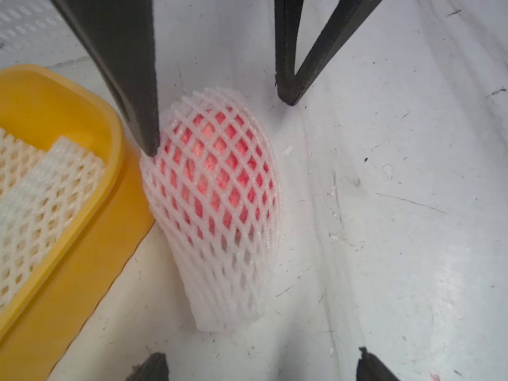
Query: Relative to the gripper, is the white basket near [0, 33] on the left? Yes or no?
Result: yes
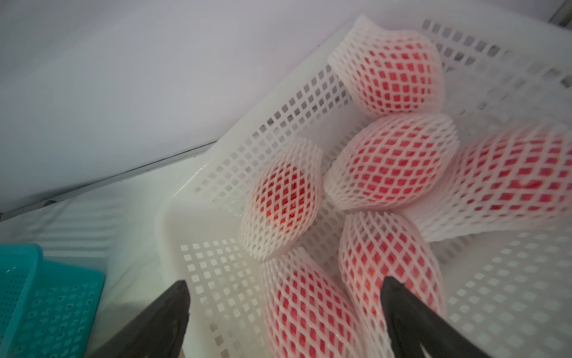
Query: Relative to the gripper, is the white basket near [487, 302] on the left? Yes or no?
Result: no
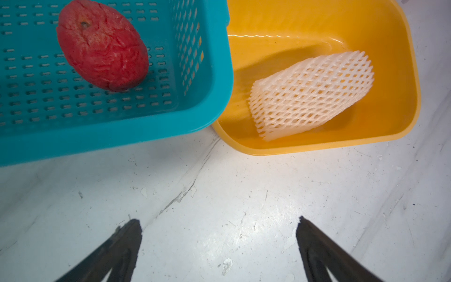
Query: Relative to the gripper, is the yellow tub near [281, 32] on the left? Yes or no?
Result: no
